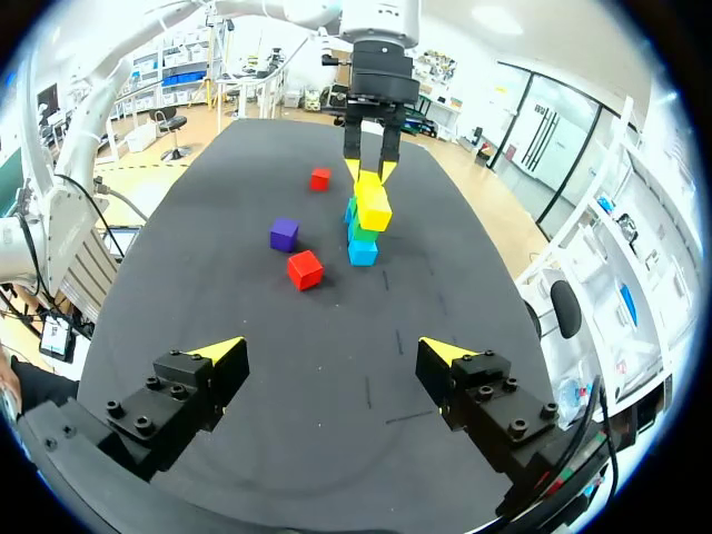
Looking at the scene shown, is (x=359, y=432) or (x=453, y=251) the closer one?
(x=359, y=432)

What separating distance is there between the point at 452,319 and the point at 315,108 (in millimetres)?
4221

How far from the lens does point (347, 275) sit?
0.31m

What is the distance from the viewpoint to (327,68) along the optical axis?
3094 mm

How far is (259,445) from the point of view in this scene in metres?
0.15

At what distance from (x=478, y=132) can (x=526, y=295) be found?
4104mm

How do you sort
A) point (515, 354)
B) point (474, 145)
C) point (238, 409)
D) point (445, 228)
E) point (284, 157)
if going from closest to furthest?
1. point (238, 409)
2. point (515, 354)
3. point (445, 228)
4. point (284, 157)
5. point (474, 145)

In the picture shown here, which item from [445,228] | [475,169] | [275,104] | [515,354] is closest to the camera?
[515,354]

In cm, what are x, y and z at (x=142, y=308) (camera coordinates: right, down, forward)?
(-23.9, 6.0, 20.4)

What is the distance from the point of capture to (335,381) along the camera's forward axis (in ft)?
0.70

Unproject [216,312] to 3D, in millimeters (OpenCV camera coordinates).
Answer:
(-139, 59, 232)

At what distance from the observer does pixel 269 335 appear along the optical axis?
0.23 metres

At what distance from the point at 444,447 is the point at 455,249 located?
0.33 metres

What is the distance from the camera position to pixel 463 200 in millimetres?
545

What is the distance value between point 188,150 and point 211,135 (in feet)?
1.56

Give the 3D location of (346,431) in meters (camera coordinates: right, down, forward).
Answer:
(0.005, 0.164, 0.180)

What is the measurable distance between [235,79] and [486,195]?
3209 mm

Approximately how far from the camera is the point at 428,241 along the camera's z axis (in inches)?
15.43

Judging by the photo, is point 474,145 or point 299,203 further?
point 474,145

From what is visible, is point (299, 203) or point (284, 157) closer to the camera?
point (299, 203)

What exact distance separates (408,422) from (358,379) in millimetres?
73

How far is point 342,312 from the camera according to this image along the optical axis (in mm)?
269

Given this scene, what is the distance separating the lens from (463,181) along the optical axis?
268.2 cm
